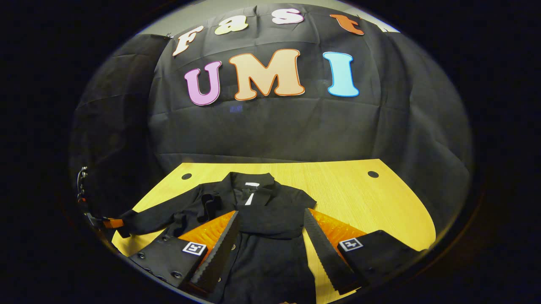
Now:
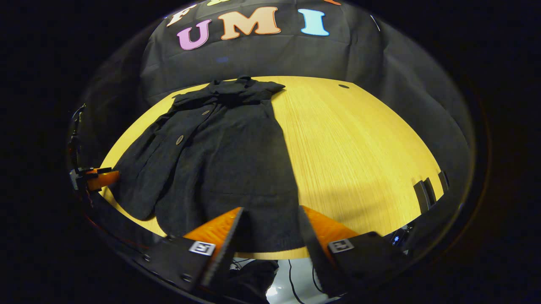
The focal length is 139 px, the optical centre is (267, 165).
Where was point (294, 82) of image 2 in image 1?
[324, 177]
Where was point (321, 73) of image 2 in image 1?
[348, 152]
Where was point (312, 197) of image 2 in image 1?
out of view
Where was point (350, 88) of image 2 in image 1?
[379, 176]
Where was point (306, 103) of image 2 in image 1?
hidden
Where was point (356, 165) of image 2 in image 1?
out of view
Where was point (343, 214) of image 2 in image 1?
out of view
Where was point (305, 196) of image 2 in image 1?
out of view
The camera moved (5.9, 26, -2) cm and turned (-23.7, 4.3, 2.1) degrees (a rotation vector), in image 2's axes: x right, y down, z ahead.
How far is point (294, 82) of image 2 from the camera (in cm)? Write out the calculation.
Same point in image 1: (324, 177)
Lens distortion: too large to triangulate
Depth ≈ 52.6 cm
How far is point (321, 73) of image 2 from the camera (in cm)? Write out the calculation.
Same point in image 1: (348, 152)
Lens distortion: too large to triangulate
Depth ≈ 59.5 cm
